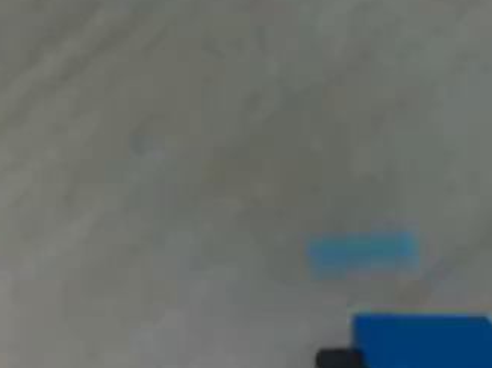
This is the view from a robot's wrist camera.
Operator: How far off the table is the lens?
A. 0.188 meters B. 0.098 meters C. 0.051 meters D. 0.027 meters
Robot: A
